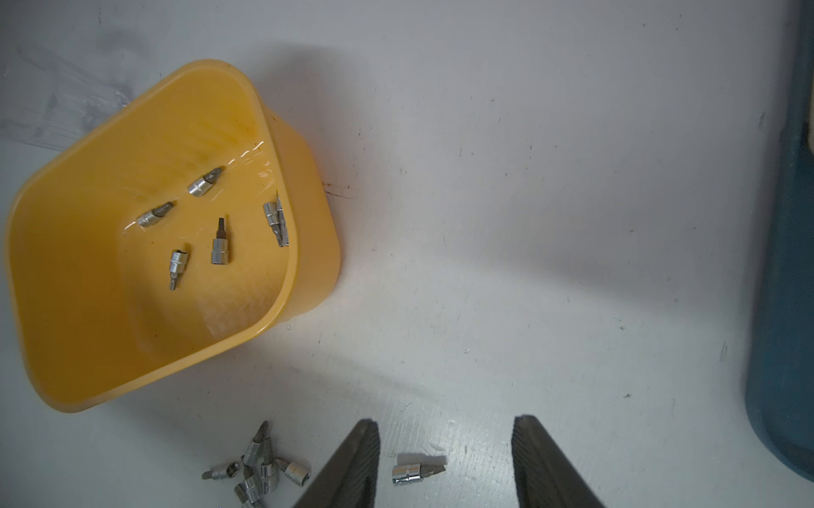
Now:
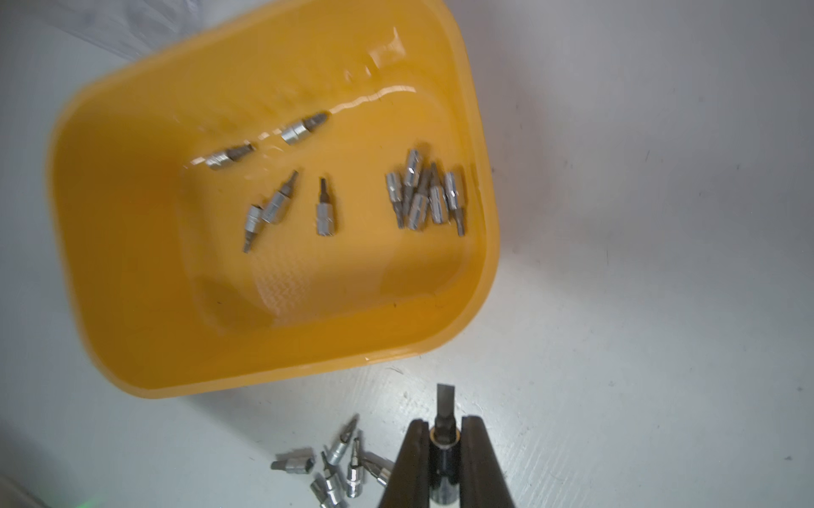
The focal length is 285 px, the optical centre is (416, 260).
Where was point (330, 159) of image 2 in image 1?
[228, 201]
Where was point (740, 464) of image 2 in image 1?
[592, 410]
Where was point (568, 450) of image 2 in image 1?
[442, 420]
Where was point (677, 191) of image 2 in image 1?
[487, 175]
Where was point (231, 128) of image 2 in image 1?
[152, 192]
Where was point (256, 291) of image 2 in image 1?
[182, 320]
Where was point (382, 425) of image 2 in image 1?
[289, 423]
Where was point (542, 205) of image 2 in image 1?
[387, 207]
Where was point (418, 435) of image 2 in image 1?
on the gripper
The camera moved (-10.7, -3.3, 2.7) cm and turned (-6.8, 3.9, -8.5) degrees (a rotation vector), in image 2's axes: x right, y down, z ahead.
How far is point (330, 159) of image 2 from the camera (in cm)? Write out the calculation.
Same point in image 1: (228, 201)
Lens distortion: small
Corrected for the turn = (228, 201) rotated by (6.8, -3.9, 8.5) degrees = (205, 129)
Parallax in x = 205 - 330 = -125 px
Pixels from centre = 205 - 416 = -211 px
Depth = (focal length * move right - pixels from centre * move ahead) / parallax = (285 * (-10.7) - (-211) * 2.7) / (-125) = (-3049.5 - (-569.7)) / (-125) = -2479.8 / (-125) = 19.8 cm
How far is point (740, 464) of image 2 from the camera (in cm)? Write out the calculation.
Same point in image 1: (592, 410)
Lens distortion: small, but non-square pixels can throw off triangulation
Estimated depth ≈ 16.7 cm
